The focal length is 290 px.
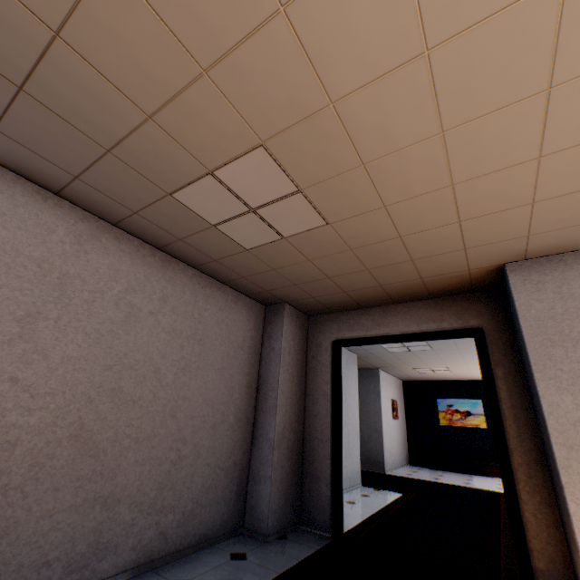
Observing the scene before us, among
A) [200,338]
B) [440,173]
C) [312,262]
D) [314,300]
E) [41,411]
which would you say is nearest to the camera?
[440,173]

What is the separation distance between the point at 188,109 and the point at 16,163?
5.16 feet

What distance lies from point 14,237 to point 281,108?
2.26 m

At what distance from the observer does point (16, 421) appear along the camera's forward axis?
82.1 inches

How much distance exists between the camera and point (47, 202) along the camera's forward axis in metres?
2.47

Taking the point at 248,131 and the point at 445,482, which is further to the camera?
the point at 445,482

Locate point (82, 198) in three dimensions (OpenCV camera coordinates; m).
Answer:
(-1.83, -0.81, 2.55)

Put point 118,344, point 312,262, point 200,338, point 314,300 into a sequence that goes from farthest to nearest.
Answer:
point 314,300
point 200,338
point 312,262
point 118,344

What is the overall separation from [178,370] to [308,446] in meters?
2.32

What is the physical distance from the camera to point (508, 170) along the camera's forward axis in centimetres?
200

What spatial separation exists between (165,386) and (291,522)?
2535mm

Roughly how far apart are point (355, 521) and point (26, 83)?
19.2 ft

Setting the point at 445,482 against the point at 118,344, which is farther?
the point at 445,482

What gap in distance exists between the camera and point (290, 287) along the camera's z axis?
4.04 metres

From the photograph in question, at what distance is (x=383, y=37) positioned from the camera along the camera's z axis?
1350 millimetres

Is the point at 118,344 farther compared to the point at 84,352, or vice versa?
the point at 118,344

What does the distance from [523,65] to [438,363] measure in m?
8.20

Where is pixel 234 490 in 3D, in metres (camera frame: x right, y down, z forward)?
(-0.69, 2.50, 3.61)

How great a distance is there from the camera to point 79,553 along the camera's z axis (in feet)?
7.39

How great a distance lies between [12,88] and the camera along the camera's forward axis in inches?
66.3

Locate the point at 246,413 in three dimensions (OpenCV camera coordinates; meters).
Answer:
(-0.60, 1.72, 4.02)

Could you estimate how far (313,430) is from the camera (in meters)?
4.32

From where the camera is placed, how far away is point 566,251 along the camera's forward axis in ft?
9.27
